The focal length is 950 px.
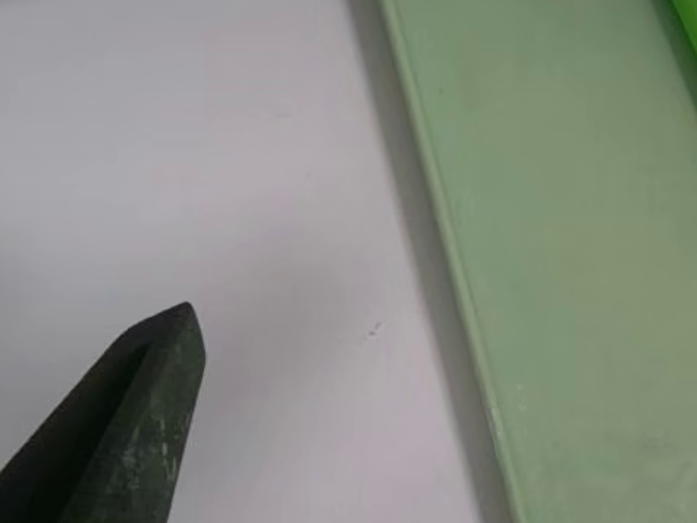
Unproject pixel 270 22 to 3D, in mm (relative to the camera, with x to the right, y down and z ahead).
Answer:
(-19, -61, 261)

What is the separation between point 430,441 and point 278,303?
53 millimetres

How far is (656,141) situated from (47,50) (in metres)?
0.160

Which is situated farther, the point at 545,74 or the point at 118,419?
the point at 545,74

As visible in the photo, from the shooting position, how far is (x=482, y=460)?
0.242 meters

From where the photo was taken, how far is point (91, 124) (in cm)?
25.5

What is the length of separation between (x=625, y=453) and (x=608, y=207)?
66 millimetres

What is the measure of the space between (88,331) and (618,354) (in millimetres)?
136

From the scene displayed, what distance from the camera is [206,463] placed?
9.49 inches

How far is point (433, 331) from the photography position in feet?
0.812

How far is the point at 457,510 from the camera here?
0.240 m

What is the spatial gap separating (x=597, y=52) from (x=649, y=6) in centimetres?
2.0

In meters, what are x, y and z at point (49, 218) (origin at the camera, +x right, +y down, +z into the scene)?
(-0.073, -0.010, 0.251)

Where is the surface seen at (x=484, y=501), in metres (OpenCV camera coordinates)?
(0.036, 0.063, 0.240)

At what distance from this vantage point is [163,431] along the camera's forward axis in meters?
0.111

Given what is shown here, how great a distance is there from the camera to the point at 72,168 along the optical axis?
0.253 metres

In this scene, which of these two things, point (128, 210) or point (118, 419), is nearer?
point (118, 419)

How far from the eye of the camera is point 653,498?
9.43 inches

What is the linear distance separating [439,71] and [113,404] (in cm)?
17.4

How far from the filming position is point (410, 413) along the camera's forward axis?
0.244 meters

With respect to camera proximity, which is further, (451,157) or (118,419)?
(451,157)
